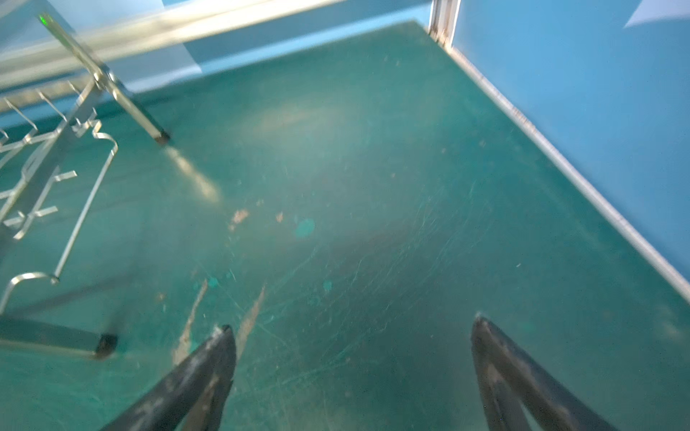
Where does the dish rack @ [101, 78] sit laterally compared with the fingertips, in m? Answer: Left 0.246 m
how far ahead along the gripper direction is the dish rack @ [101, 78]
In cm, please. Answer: 20.1 cm
